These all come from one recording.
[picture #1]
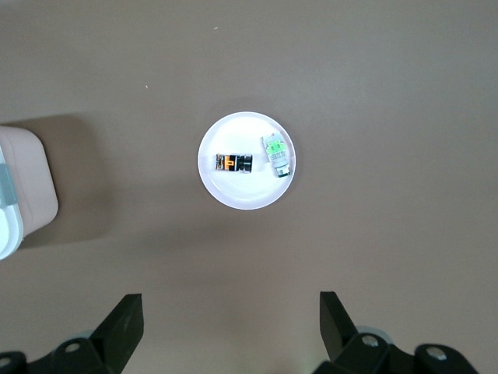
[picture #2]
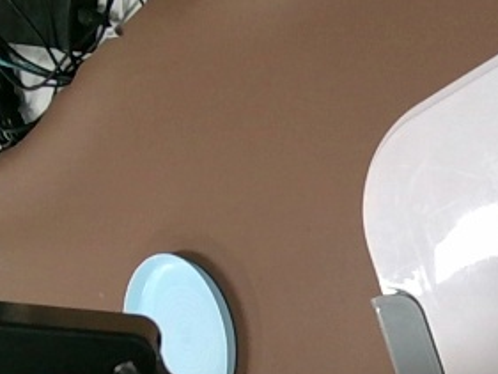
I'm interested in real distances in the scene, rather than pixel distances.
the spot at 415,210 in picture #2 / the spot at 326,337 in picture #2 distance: 269 mm
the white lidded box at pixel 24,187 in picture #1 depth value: 500 mm
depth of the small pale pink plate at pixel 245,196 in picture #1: 590 mm
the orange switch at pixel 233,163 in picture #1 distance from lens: 549 mm
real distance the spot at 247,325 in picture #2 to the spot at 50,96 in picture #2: 445 mm
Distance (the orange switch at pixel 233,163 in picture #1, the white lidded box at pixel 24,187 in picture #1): 354 mm
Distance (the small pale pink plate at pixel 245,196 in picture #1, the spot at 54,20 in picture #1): 482 mm
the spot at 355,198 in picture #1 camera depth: 587 mm
